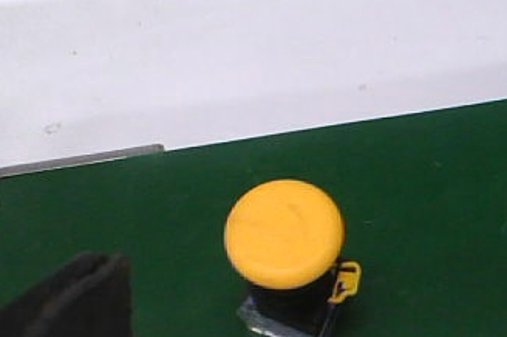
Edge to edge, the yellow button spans 0.038 m.
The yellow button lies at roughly 0.251 m from the camera.
